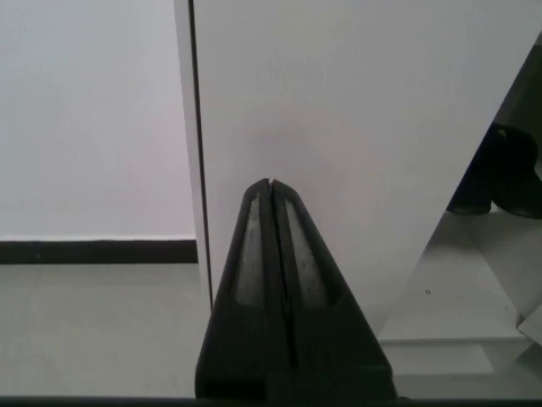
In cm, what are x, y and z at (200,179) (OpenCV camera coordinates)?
(-6.3, -2.2, 32.3)

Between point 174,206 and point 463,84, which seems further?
point 174,206

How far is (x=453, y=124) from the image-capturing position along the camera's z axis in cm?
32.3

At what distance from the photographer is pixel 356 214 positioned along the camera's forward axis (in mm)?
381

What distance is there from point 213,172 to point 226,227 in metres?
0.069

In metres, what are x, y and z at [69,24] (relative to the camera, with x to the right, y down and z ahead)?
(-0.277, -0.247, 0.486)

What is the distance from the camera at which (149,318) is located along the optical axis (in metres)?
0.726

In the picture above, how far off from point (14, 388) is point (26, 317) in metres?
0.153

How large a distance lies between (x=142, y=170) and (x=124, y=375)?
375 millimetres

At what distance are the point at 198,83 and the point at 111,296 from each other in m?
0.629

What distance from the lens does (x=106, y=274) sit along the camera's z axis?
2.584 feet

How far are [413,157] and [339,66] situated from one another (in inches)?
4.66

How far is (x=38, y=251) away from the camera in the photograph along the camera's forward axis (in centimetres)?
75.7

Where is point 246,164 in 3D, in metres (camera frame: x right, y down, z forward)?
(-0.022, -0.034, 0.321)

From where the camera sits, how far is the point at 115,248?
77.2 cm

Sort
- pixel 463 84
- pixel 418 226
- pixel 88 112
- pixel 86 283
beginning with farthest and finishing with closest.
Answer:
pixel 86 283
pixel 88 112
pixel 418 226
pixel 463 84

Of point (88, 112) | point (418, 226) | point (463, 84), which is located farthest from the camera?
point (88, 112)

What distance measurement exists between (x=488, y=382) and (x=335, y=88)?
0.682 meters

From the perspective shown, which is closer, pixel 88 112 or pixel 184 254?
pixel 88 112

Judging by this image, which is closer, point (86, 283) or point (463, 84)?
point (463, 84)

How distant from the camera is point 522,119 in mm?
634

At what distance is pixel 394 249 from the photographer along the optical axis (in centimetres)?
42.8

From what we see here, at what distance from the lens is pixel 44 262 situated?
77.9 centimetres
